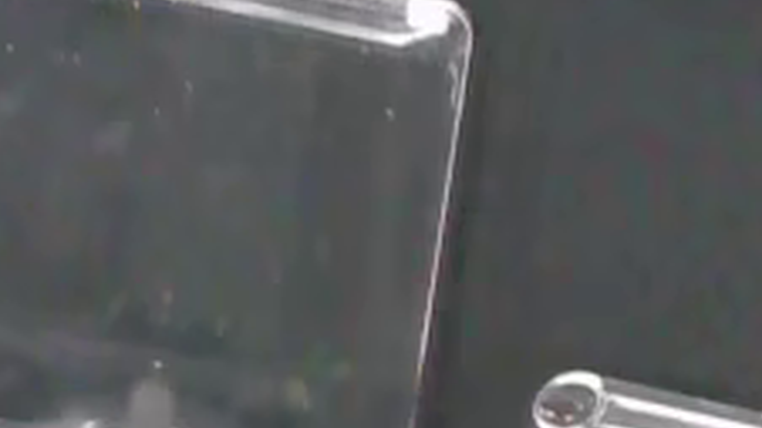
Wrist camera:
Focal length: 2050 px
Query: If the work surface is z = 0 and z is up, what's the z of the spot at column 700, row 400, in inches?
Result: 0.0
